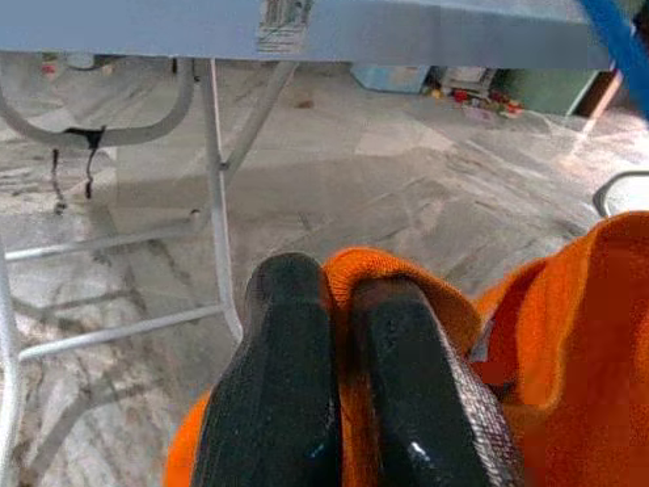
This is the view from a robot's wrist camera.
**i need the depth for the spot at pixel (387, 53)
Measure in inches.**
15.5 inches

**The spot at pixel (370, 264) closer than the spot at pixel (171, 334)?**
yes

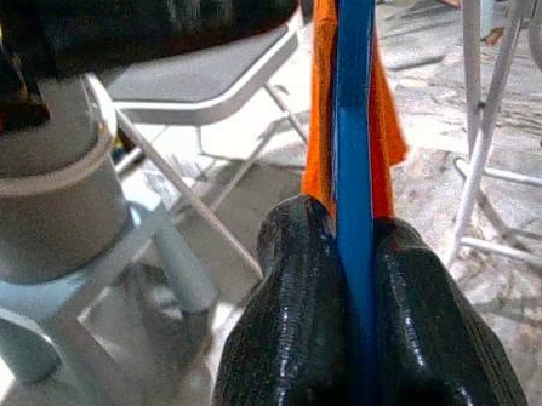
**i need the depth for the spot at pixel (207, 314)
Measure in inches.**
39.9 inches

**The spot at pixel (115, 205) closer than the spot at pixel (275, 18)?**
no

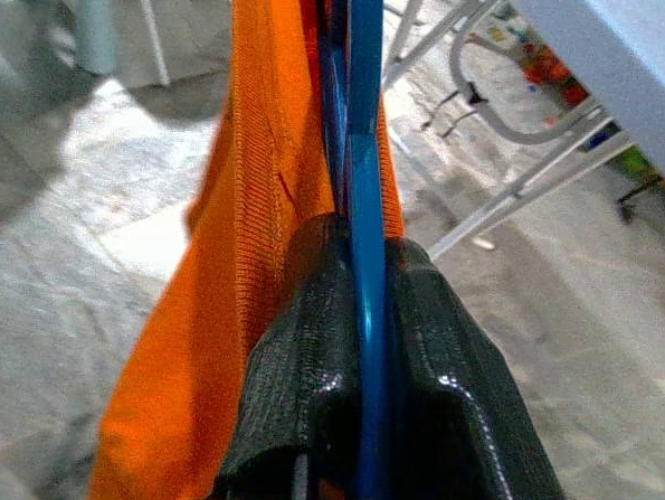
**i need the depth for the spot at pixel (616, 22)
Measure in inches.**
14.9 inches

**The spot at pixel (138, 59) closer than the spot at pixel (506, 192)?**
no

